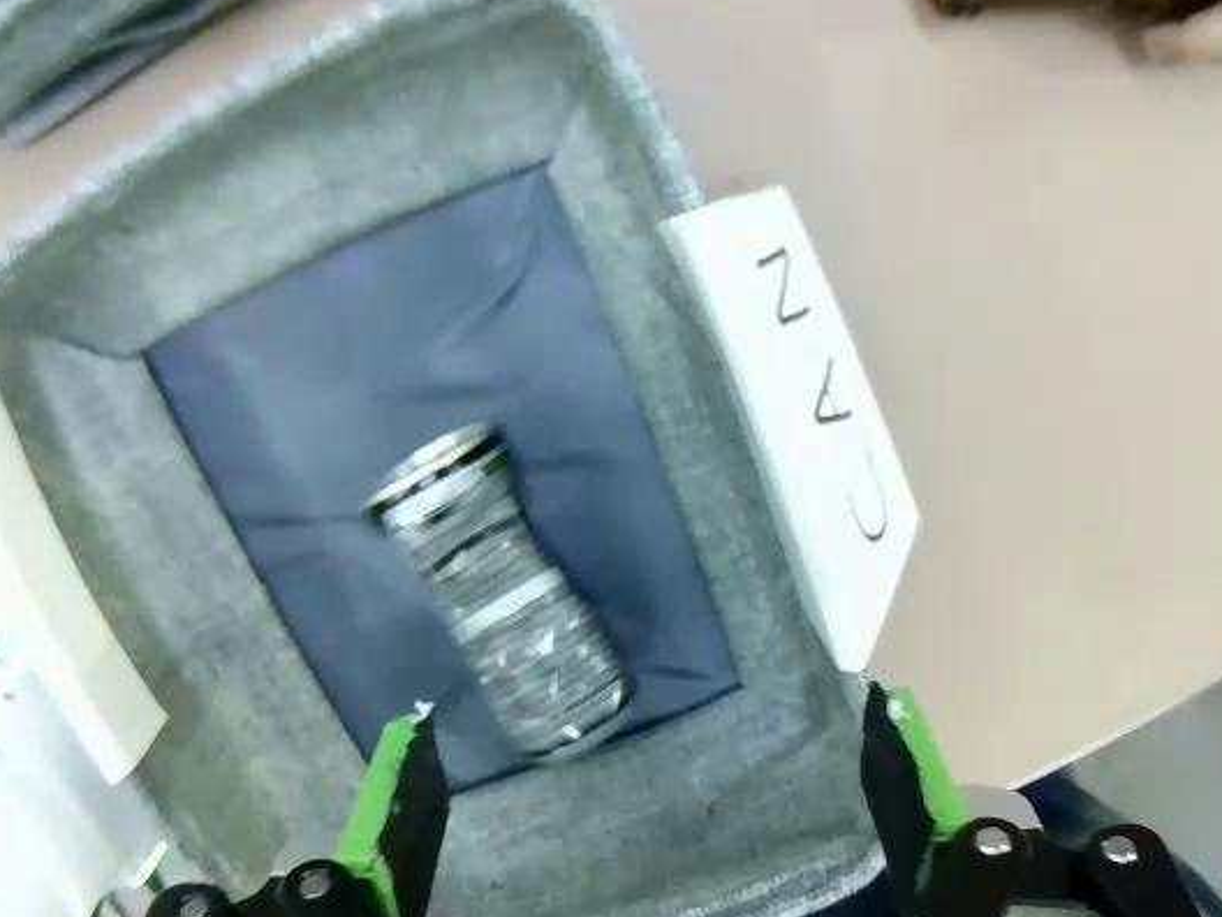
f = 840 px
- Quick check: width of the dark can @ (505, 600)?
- 0.042 m
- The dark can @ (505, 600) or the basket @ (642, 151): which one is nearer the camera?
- The basket
